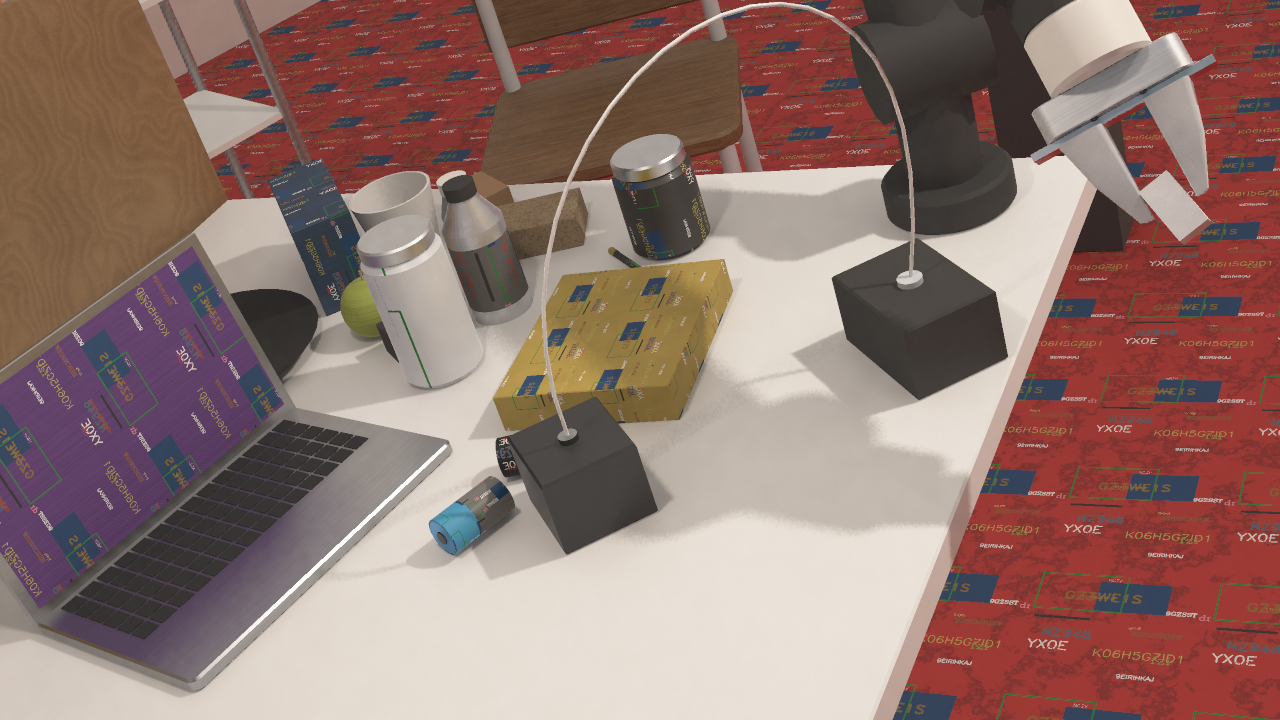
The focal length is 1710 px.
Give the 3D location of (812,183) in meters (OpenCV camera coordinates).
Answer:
(0.169, -0.173, 1.681)

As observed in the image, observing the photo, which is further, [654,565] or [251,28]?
[251,28]

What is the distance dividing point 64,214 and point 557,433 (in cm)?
81.1

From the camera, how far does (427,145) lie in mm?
4190

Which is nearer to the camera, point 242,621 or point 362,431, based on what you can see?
point 242,621

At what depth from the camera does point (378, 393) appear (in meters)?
1.567

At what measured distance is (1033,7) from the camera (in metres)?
1.096

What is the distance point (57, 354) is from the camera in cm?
139.6

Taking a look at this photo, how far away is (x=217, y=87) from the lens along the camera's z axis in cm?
500.4

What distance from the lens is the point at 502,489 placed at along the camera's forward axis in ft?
4.365

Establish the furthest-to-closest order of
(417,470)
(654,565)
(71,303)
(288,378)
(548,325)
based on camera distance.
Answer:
(71,303), (288,378), (548,325), (417,470), (654,565)

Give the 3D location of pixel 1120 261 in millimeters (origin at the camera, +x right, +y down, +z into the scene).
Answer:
(817, -168, 2909)

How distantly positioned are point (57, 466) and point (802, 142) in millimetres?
2445

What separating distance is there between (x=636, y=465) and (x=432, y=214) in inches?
22.42

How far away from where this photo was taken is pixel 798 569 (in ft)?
3.924

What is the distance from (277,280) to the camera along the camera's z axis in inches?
72.12

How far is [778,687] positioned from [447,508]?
1.104 feet

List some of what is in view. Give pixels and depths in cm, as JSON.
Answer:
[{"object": "box", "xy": [619, 343], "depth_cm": 145.2}, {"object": "jar", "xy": [419, 301], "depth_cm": 149.3}]
